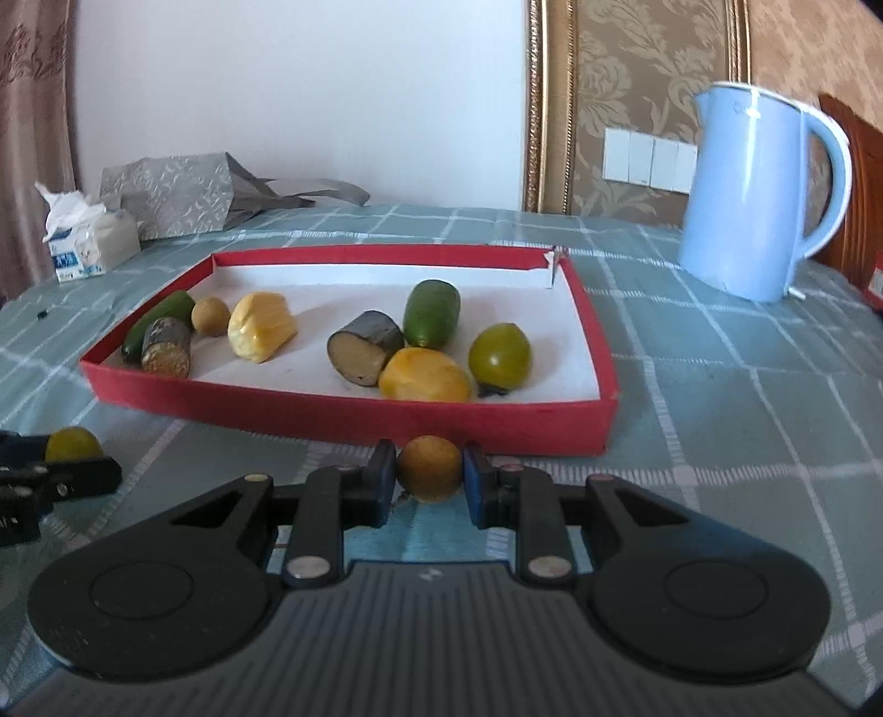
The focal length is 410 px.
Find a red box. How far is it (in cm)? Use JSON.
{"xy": [353, 427], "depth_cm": 18.3}
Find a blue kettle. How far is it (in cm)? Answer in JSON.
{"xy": [756, 199], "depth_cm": 30.8}
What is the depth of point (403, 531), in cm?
15.4
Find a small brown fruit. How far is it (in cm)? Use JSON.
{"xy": [429, 468], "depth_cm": 12.2}
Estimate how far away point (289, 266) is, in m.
0.351
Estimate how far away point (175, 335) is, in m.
0.227
